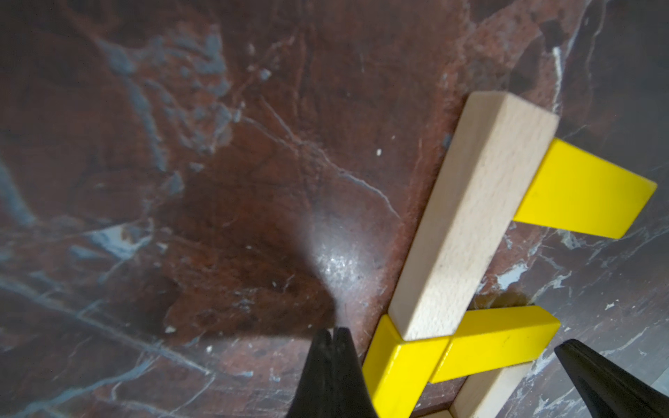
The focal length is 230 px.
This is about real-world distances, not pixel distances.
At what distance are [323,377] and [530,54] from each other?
0.12m

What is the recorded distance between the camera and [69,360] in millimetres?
70

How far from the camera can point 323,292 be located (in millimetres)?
92

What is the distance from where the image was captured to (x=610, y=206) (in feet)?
0.35

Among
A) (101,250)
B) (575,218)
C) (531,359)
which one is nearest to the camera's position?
(101,250)

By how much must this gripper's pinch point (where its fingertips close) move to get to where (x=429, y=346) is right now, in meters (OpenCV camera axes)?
(0.042, 0.007, 0.008)

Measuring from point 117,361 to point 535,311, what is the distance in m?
0.20

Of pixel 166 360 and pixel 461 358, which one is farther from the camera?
pixel 461 358

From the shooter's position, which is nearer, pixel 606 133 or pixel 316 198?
pixel 316 198

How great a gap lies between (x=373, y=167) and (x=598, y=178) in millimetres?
96

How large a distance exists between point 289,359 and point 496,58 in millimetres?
131

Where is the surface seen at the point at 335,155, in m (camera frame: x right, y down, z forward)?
(0.001, -0.015, 0.072)

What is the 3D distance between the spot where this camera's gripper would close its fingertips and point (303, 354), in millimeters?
17

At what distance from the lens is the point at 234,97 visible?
0.06 meters

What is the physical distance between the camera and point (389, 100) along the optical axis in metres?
0.07

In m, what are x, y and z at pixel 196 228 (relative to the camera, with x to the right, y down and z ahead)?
(-0.039, 0.005, 0.068)

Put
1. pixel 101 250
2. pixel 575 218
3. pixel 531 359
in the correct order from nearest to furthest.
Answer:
pixel 101 250, pixel 575 218, pixel 531 359

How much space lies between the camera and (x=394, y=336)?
3.86 inches

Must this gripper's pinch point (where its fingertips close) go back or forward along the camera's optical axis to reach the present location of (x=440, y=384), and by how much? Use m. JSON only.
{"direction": "forward", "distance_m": 0.059}

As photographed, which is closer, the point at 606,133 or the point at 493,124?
the point at 493,124

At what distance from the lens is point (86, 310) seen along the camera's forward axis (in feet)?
0.22

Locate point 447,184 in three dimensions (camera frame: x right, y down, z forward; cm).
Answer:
(4.0, -0.8, 8.2)

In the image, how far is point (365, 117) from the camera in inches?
2.79

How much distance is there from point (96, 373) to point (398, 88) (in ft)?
0.41

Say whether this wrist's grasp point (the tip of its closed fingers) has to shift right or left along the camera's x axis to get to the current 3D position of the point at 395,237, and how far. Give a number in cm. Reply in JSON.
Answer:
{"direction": "right", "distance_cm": 2.4}

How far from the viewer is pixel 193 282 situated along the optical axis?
7.3 cm

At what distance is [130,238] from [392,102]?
8.3 cm
